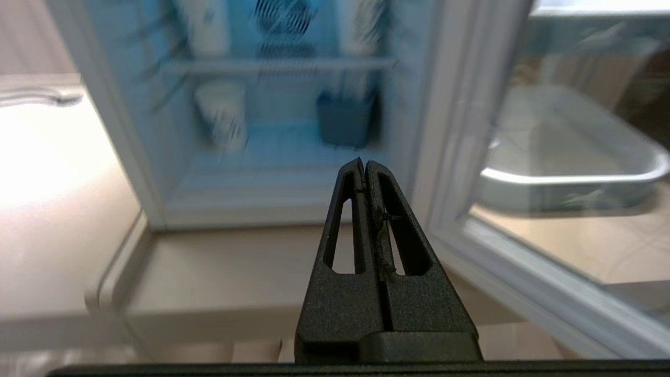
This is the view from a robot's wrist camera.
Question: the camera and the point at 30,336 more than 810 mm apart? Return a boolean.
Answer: false

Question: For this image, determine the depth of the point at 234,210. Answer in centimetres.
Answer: about 44.7 cm

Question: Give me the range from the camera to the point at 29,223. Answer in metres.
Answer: about 0.484 m

